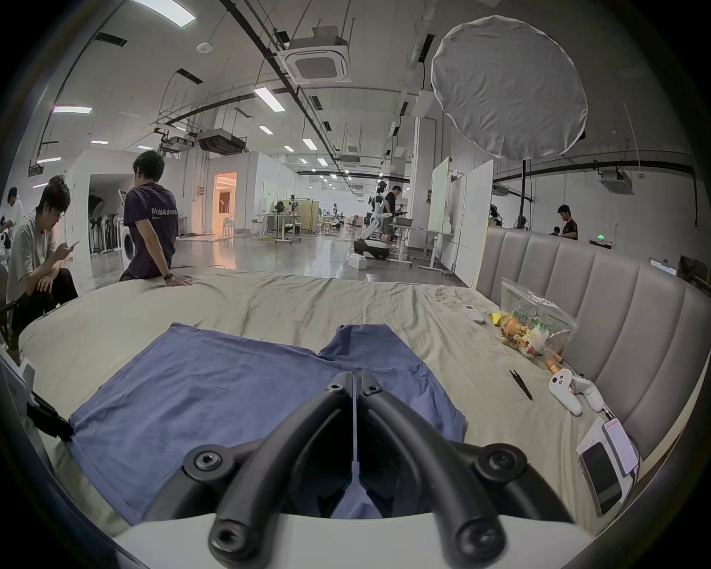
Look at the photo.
Pick the nearer of the spot at pixel (x=285, y=408) and the spot at pixel (x=452, y=248).
a: the spot at pixel (x=452, y=248)
b: the spot at pixel (x=285, y=408)
b
camera to the spot at pixel (x=488, y=181) longer than camera to the spot at pixel (x=469, y=272)?
a: Yes
b: No
b
Could you estimate how far the spot at pixel (x=355, y=130) is from the camera?
a: 6.13 metres
b: 11.58 metres
a
how far away is the spot at pixel (x=316, y=273) from the camera in this shot
a: 1.58 metres
b: 5.32 metres
c: 2.90 metres
d: 9.78 metres
c
What's the depth to the spot at pixel (x=294, y=188)?
a: 11.95 metres
b: 3.82 metres
c: 6.76 metres
d: 21.12 metres
c
What is the true 3D distance from the spot at pixel (x=294, y=188) to the spot at pixel (x=316, y=273)?
a: 5.30 metres
b: 0.55 metres
c: 1.17 metres
d: 2.49 metres
a
What's the distance between the spot at pixel (x=469, y=272) and the spot at pixel (x=488, y=181)?
a: 2.01 metres
b: 3.22 metres
c: 1.26 metres
c
